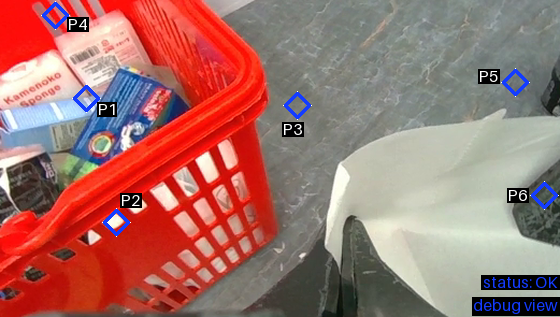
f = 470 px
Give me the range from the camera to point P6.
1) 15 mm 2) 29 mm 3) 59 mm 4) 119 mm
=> 4) 119 mm
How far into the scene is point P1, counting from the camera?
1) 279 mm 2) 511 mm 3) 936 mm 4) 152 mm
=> 2) 511 mm
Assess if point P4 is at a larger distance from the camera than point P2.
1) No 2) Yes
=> 2) Yes
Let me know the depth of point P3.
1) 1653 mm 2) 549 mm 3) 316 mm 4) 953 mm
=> 2) 549 mm
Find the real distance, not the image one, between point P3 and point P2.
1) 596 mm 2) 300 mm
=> 2) 300 mm
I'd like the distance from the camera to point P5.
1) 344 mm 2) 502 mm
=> 2) 502 mm
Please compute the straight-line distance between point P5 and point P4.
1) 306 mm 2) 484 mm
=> 2) 484 mm
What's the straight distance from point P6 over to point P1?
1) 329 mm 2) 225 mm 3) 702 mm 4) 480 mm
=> 4) 480 mm
